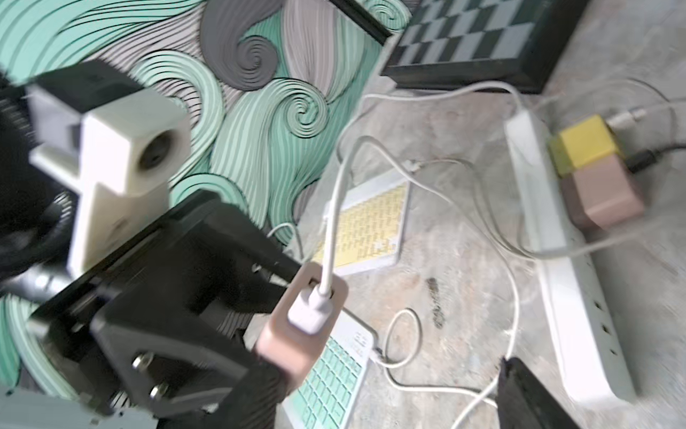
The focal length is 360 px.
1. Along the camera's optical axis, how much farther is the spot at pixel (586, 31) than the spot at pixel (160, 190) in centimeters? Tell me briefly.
Around 12.9 centimetres deeper.
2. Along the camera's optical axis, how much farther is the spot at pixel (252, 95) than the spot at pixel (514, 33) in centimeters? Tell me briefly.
Around 42.4 centimetres deeper.
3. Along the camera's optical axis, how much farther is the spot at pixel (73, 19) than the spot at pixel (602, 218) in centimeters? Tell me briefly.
Around 41.1 centimetres deeper.
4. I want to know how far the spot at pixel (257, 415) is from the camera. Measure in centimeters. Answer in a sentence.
The spot at pixel (257, 415) sits about 9.5 centimetres away.
